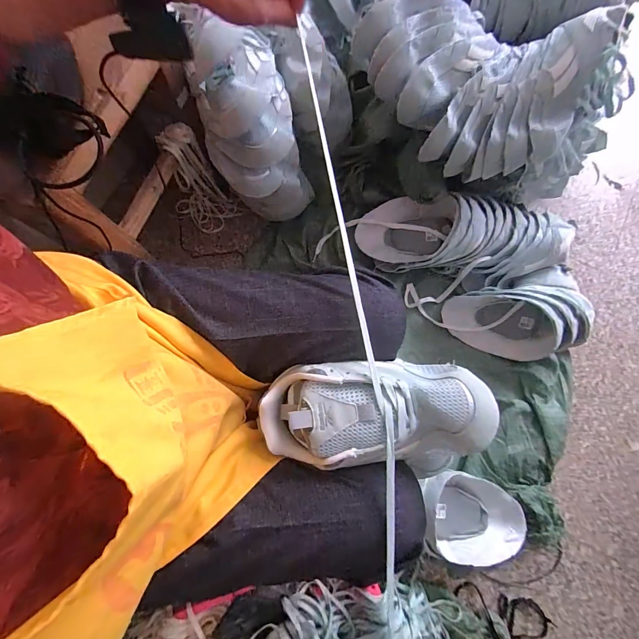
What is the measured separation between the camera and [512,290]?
716 millimetres

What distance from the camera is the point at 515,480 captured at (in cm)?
71.9

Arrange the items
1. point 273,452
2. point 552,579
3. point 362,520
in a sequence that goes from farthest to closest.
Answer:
1. point 552,579
2. point 273,452
3. point 362,520

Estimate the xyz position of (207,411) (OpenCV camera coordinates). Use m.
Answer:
(-0.110, 0.091, 0.333)

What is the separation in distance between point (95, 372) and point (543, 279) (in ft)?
2.706

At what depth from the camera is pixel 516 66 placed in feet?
1.783

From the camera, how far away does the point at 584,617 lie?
69.1cm

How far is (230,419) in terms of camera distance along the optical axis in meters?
0.374

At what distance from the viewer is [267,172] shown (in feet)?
2.051

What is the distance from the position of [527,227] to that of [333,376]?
646mm

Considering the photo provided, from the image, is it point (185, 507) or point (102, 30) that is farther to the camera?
point (102, 30)

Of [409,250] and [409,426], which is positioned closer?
[409,426]

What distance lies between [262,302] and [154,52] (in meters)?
0.269

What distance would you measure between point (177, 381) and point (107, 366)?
8.4cm

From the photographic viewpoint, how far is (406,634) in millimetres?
567

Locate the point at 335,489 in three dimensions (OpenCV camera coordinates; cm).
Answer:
(1.5, 16.8, 33.5)

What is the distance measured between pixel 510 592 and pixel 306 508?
66.1 centimetres

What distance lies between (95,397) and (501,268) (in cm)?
78.6

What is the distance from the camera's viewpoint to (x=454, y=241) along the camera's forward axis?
0.690 metres

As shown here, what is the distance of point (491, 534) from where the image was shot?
2.199 feet

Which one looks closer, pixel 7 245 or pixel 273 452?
pixel 7 245

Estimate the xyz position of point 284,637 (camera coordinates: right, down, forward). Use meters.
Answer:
(-0.060, 0.544, 0.580)

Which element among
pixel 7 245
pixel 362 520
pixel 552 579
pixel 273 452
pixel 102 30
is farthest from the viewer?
pixel 552 579
